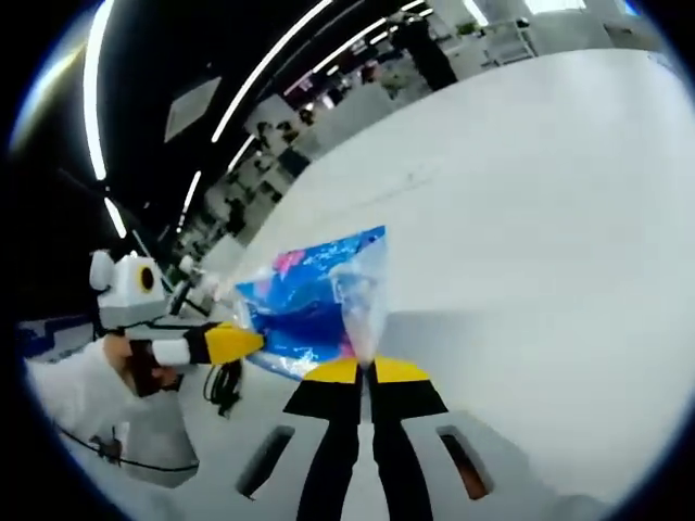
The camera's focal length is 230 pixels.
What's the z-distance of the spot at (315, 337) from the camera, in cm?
14.7
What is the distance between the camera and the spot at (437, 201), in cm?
27.0
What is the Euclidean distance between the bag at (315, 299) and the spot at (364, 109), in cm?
101.0
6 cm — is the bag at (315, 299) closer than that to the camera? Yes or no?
No.
